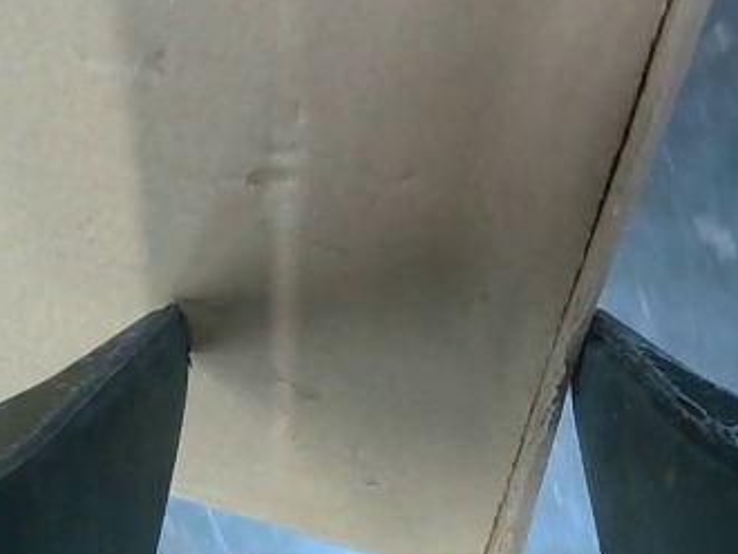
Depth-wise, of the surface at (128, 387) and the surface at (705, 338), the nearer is the surface at (128, 387).
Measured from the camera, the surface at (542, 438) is 14.2 cm away.
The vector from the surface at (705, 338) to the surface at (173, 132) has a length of 20.5 cm.
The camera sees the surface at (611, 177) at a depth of 12.2 cm.
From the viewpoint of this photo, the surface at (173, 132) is 13.9 cm away.
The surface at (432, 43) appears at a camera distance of 12.1 cm.
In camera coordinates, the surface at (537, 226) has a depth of 12.8 cm.
